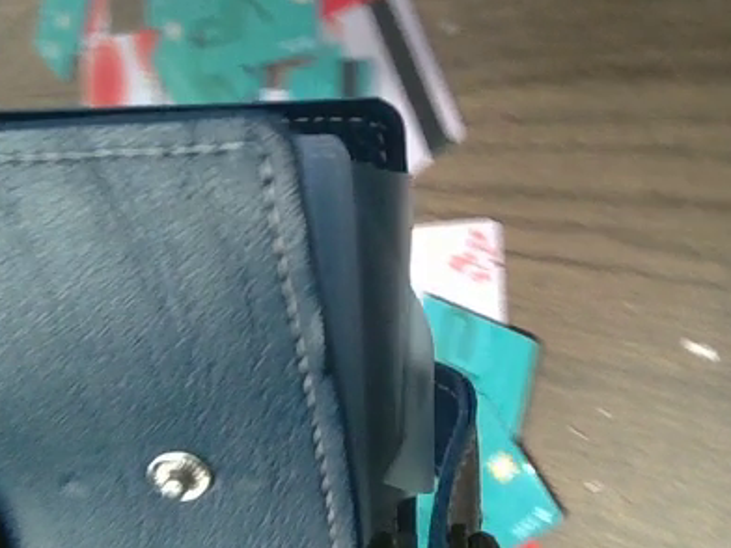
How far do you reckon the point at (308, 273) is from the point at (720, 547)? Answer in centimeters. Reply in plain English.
From the point at (308, 273) to the point at (720, 547) it is 18.1 centimetres.
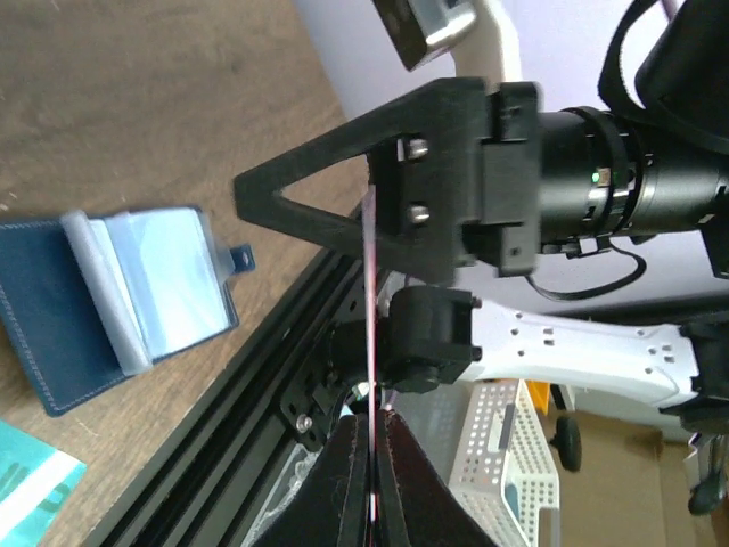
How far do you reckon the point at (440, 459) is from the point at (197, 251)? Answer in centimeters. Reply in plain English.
From the point at (440, 459) to the point at (197, 251) it is 46.2 centimetres.
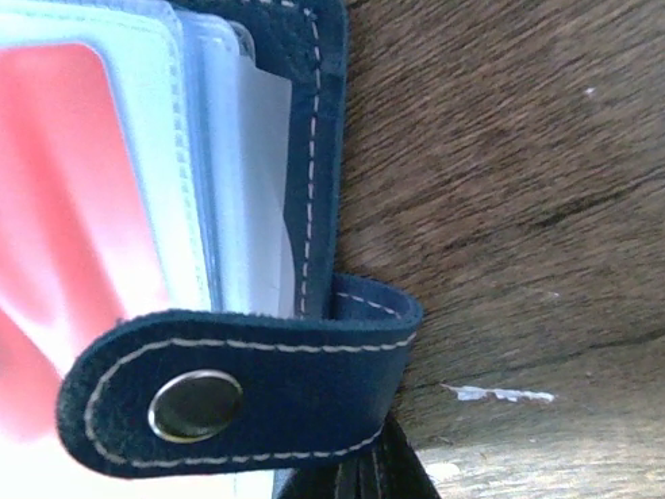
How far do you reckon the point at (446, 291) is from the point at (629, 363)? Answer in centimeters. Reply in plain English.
From the point at (446, 291) to the point at (629, 363) it is 2.9 centimetres.
